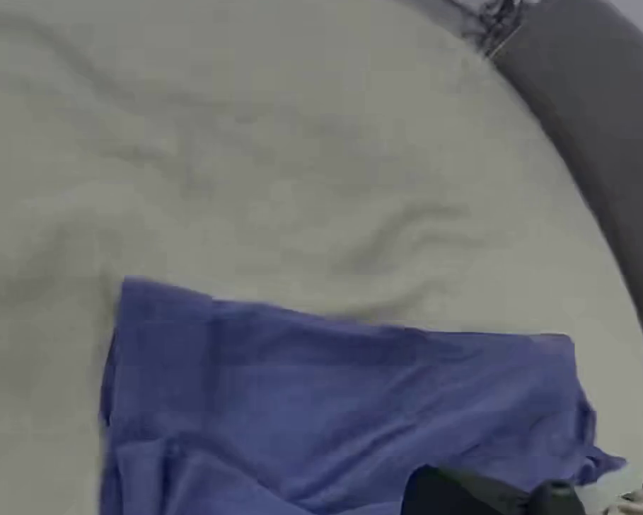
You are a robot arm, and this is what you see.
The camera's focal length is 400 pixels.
Q: I need to know if pixel (177,314) is closer than 500 millimeters to the camera. Write 1 for yes and 0 for no.
A: 1
Q: So which is further, pixel (456,94) or pixel (196,220)? Answer in a sentence.
A: That's pixel (456,94).
Q: What's the distance between pixel (377,202) and pixel (177,314)? Tell me briefly.
A: Roughly 276 millimeters.
Q: What's the distance from my viewpoint to pixel (399,142)? Answer in a sentence.
A: Pixel (399,142) sits about 580 millimeters away.
Q: Could you estimate how far pixel (271,278) is from the camera? Tell me briefly.
A: Roughly 312 millimeters.
Q: Can you tell if pixel (193,207) is more than 240 millimeters away from the camera? Write 1 for yes and 0 for no.
A: 1
